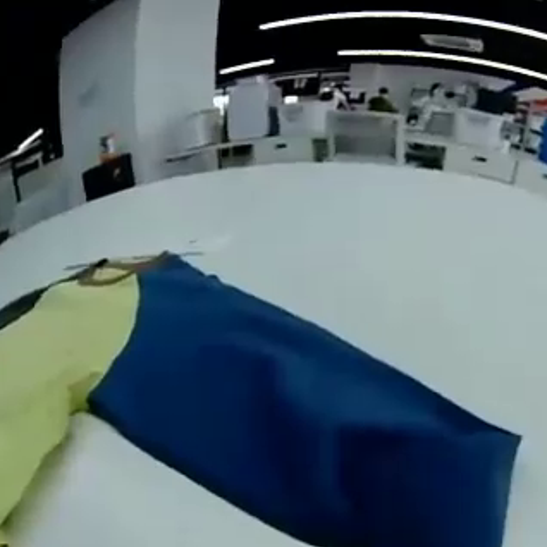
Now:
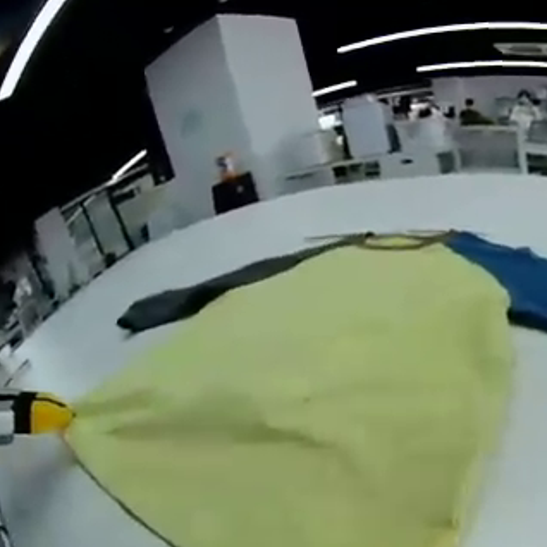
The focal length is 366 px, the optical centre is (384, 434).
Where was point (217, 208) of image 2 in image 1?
[87, 195]
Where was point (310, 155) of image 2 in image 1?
[189, 137]
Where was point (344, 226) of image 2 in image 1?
[108, 246]
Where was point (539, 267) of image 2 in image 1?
[195, 312]
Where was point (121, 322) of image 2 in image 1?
out of view
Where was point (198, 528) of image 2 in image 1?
out of view
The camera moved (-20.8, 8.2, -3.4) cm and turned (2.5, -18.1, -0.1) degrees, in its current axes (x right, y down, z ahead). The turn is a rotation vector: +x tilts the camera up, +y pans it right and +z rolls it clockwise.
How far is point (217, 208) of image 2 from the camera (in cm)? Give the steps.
Match in image 1: (87, 195)
Lens distortion: too large to triangulate
Estimated depth: about 212.8 cm
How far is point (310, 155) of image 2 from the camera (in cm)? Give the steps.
Match in image 1: (189, 137)
Lens distortion: too large to triangulate
Estimated depth: about 201.2 cm
